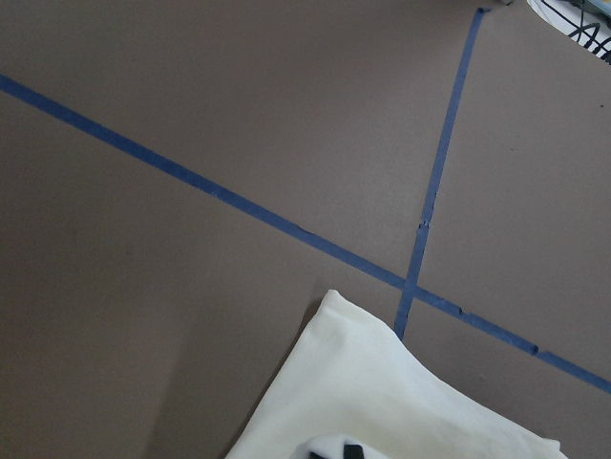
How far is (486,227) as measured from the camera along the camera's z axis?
1.306 ft

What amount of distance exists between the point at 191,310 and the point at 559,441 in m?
0.31

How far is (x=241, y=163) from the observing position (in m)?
0.33

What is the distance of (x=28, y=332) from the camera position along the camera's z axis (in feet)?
0.84

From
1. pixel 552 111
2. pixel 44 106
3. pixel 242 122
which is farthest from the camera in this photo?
pixel 552 111

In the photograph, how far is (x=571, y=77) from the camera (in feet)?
1.70

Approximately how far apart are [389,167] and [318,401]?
0.650ft

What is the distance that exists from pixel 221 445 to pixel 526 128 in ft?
1.36

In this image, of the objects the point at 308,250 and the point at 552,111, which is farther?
the point at 552,111

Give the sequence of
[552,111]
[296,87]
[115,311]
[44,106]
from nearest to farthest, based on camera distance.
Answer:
[115,311] → [44,106] → [296,87] → [552,111]

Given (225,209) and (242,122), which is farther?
(242,122)

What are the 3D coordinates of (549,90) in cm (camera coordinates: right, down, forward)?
(27.2, -15.8, 49.6)

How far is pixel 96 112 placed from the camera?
1.017ft

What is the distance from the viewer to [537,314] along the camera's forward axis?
0.39 meters

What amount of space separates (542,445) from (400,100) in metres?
0.31

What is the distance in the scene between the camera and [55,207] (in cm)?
28.1

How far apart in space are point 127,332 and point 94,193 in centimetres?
9.4

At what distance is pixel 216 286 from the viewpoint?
299mm

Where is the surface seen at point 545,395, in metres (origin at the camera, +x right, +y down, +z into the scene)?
(0.196, 0.133, 0.362)

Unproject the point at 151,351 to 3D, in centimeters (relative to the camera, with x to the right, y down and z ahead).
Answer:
(-9.5, 7.3, 27.3)

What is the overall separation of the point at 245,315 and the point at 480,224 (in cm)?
22.8

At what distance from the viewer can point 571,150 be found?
475 mm

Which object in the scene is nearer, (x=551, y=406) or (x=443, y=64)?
(x=551, y=406)
